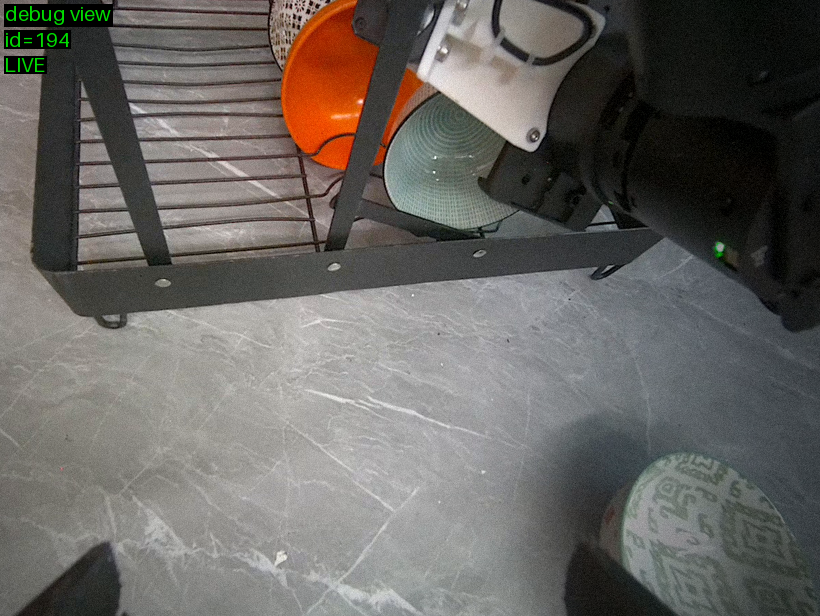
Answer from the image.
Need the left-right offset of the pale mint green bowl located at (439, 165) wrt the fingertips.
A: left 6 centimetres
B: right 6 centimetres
B
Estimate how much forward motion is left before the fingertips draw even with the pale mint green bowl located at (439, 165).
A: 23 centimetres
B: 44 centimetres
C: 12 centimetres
A
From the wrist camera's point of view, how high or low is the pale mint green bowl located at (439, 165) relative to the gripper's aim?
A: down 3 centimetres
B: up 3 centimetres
B
